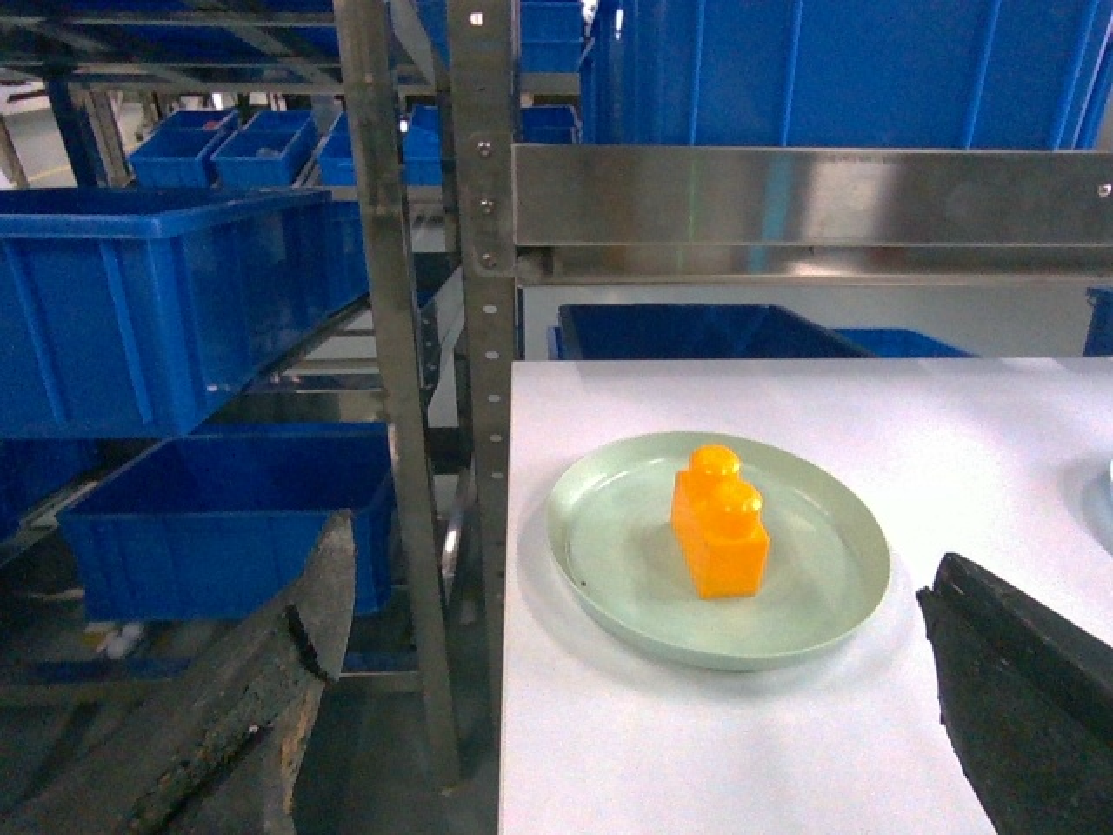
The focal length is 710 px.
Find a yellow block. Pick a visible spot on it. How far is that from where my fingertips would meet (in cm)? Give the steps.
Where the fingertips would meet: at (633, 590), depth: about 10.0 cm
Yellow block: at (722, 524), depth: about 33.5 cm
Ahead = object depth - fingertip depth = 33.5 - 10.0 = 23.5 cm
Right of the fingertips: about 6.3 cm
Down from the fingertips: about 2.2 cm
Total distance = sqrt(ahead^2 + right^2 + down^2) = sqrt(23.5^2 + 6.3^2 + 2.2^2) = 24.4 cm
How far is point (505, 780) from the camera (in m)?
0.273
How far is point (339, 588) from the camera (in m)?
0.101
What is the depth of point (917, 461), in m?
0.472
